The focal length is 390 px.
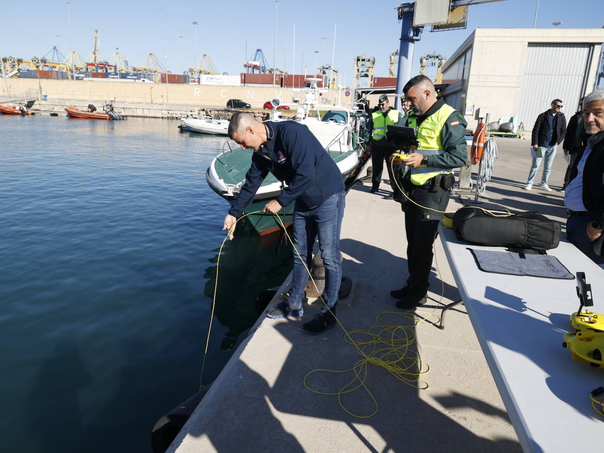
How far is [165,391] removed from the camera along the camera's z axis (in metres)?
3.65

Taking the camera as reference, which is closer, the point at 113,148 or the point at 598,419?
the point at 598,419

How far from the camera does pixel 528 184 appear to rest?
8.54 meters

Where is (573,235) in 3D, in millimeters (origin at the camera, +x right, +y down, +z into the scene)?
(1997, 67, 2957)

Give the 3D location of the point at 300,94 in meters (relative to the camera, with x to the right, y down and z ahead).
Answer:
(-0.18, -14.55, 43.20)

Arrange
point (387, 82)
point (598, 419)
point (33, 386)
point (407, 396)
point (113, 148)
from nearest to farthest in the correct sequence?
point (598, 419), point (407, 396), point (33, 386), point (113, 148), point (387, 82)

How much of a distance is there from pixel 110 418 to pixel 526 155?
1634cm

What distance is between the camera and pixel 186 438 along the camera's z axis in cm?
210

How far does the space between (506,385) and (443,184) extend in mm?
2109

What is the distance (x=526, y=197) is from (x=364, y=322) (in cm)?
617

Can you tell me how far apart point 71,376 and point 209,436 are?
246 cm

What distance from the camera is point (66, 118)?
4016cm

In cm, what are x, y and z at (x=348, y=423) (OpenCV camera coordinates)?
(27, 113, 225)

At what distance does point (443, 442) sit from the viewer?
2.11 metres

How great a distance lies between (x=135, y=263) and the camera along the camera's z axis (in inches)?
256

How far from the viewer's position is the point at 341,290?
3654 millimetres

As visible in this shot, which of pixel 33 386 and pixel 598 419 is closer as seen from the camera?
pixel 598 419

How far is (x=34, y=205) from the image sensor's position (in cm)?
936

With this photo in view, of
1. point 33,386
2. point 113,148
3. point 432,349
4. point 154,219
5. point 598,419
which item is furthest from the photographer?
point 113,148

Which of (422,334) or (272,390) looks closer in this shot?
(272,390)

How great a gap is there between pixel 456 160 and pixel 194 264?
4.85 meters

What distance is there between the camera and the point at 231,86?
56831mm

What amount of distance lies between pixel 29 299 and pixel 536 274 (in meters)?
5.79
